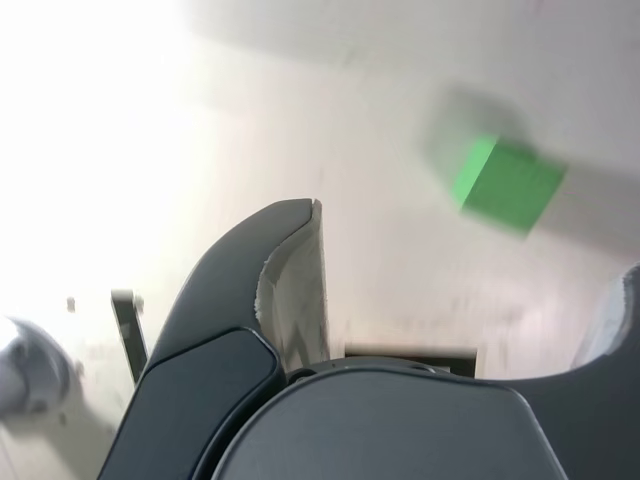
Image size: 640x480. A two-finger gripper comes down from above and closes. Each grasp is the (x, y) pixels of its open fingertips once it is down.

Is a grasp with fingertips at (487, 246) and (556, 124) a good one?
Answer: Yes

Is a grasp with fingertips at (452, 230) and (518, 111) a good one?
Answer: Yes

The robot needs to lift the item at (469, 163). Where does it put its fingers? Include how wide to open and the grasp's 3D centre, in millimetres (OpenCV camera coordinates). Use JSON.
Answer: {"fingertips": [[479, 222], [521, 136]], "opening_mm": 55, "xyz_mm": [110, -36, 233]}

